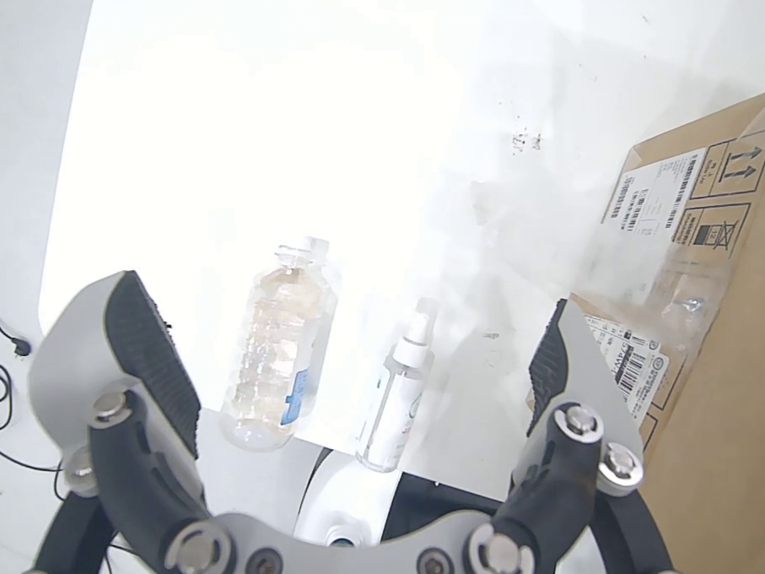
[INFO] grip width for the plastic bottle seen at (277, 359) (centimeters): 7
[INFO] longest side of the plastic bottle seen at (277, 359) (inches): 7
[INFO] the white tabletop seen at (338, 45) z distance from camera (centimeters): 34
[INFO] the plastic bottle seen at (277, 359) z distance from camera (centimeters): 38
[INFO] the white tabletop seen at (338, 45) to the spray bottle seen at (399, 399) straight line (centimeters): 30
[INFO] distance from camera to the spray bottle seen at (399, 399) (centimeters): 33
